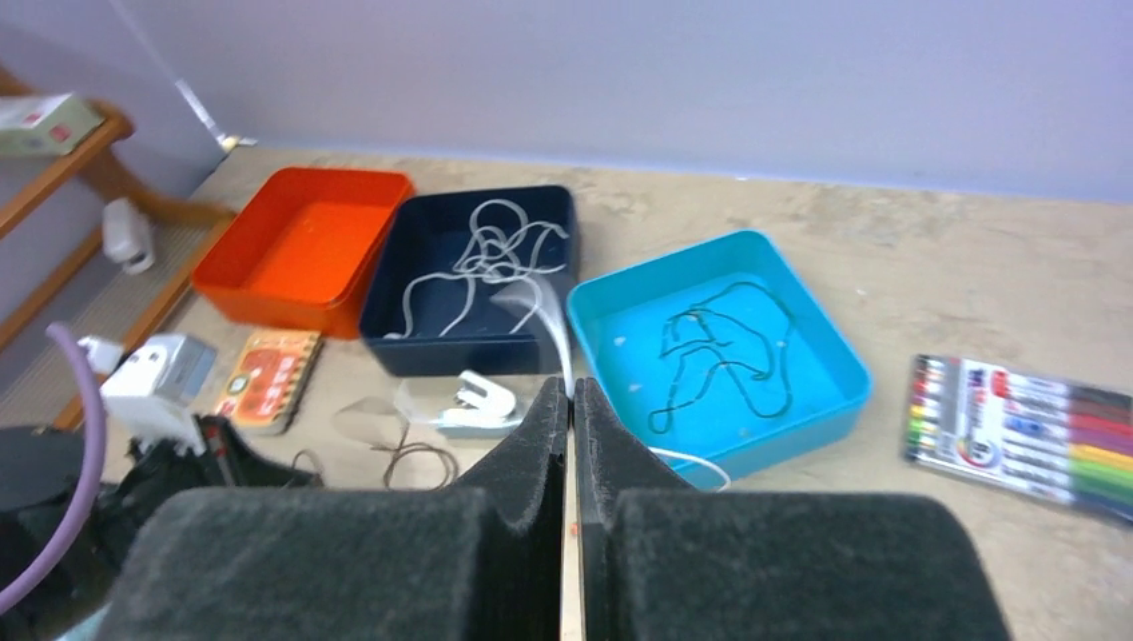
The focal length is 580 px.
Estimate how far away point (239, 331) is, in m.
0.60
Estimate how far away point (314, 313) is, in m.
0.54
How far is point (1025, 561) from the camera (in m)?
0.38
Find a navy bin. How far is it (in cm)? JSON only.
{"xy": [430, 233], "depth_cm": 63.1}
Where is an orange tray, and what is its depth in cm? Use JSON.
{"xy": [285, 270], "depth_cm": 64.3}
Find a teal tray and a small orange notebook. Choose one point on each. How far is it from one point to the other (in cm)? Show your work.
Teal tray: pixel (702, 321), depth ≈ 50.3 cm
Small orange notebook: pixel (257, 403), depth ≈ 53.0 cm
Gap in the image plane ≈ 40.9 cm
Depth gap = 53.0 − 50.3 = 2.7 cm
Total distance = √(gap in the image plane² + depth gap²) = √(40.9² + 2.7²) = 41.0 cm
